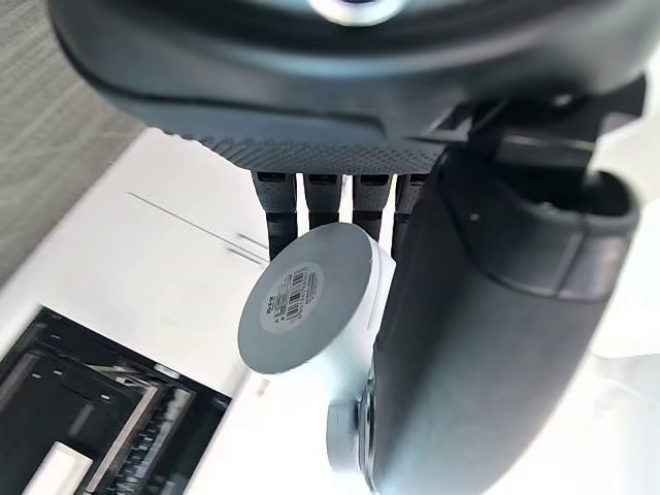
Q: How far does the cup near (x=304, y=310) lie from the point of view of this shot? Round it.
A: 11 centimeters.
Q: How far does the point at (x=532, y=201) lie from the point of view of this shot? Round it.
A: 4 centimeters.
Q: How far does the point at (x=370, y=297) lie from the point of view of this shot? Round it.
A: 10 centimeters.
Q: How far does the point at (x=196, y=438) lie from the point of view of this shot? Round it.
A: 85 centimeters.
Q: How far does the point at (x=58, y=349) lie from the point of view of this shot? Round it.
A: 86 centimeters.
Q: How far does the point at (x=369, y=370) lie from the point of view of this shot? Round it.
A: 10 centimeters.
